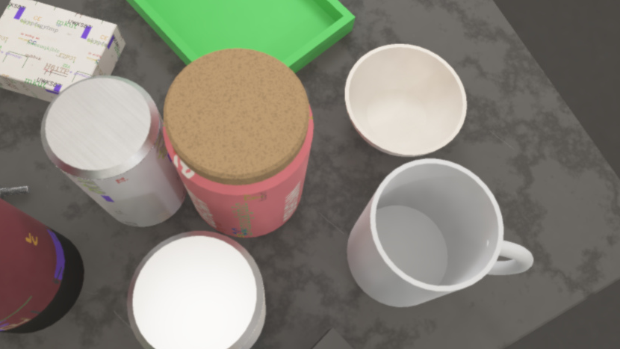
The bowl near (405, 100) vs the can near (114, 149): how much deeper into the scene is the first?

0.158 m

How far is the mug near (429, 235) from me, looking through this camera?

0.415 m

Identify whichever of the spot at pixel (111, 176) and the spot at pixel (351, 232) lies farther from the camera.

the spot at pixel (351, 232)

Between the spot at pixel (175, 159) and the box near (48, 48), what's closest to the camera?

the spot at pixel (175, 159)

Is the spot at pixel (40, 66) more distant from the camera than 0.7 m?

nope

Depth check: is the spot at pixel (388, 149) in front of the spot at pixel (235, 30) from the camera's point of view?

yep

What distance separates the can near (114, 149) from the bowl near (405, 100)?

0.255 m

